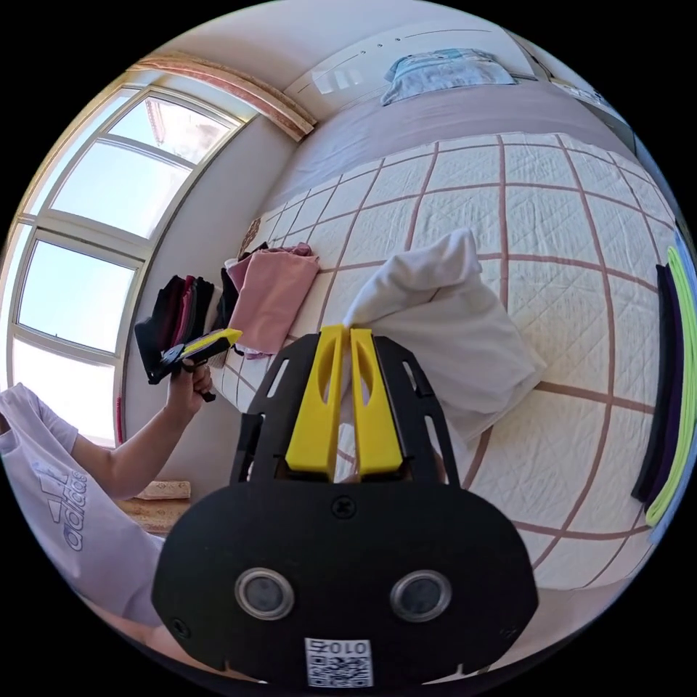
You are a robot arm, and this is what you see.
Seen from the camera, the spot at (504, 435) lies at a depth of 19.5 centimeters.
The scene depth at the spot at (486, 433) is 21.0 centimeters.
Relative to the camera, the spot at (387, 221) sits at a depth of 37.9 centimeters.
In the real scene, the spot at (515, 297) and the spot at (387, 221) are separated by 30.2 centimeters, point to point.
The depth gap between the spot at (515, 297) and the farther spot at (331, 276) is 23.1 centimeters.
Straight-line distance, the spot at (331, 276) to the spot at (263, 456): 44.2 centimeters.
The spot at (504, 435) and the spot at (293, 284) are 49.1 centimeters apart.
